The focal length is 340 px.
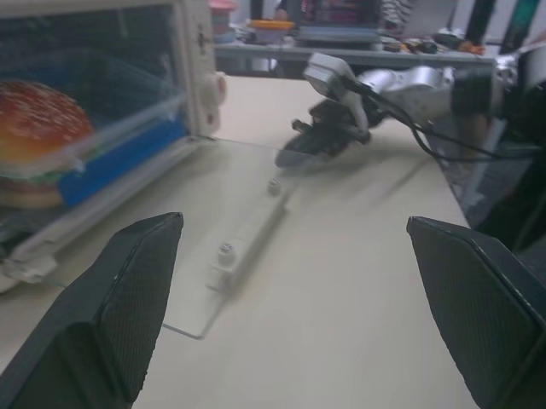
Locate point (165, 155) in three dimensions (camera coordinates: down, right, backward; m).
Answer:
(-0.055, -0.117, -0.363)

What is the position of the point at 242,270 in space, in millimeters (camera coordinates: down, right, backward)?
(50, -23, -259)

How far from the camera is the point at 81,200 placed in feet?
0.907

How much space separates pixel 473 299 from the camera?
7.1 cm

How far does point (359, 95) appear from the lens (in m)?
0.376

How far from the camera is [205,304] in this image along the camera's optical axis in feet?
0.771

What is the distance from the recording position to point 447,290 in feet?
0.263

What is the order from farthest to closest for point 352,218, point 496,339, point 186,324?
point 352,218, point 186,324, point 496,339

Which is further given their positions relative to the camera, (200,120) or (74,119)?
(200,120)

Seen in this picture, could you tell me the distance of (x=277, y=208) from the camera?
1.067 feet

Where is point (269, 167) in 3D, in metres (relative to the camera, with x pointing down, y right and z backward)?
(-0.045, -0.004, -0.396)

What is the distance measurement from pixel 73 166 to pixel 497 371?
29.2 centimetres

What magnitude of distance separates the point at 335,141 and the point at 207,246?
0.678 feet

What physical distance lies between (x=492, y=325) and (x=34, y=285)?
28.6 cm

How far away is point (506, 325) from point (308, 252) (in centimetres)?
21.7

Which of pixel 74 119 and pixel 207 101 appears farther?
pixel 207 101

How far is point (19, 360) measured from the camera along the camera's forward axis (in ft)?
0.173

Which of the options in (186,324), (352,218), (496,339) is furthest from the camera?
(352,218)

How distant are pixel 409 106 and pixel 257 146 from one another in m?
0.194

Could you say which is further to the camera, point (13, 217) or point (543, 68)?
point (543, 68)

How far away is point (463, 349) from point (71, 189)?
284mm

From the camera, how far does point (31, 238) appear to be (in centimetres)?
23.0

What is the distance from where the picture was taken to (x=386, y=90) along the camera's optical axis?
39.9cm
